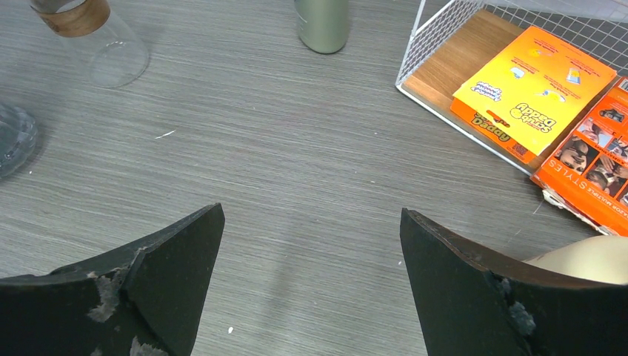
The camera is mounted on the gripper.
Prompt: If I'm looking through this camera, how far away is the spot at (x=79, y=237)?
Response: About 338 millimetres.

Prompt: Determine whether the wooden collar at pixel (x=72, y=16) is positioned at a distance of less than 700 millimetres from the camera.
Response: Yep

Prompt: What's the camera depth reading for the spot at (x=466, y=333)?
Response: I'd estimate 85 millimetres.

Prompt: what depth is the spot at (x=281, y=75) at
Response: Around 428 millimetres.

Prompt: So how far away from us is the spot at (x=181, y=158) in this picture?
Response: The camera is 377 millimetres from the spot at (x=181, y=158).

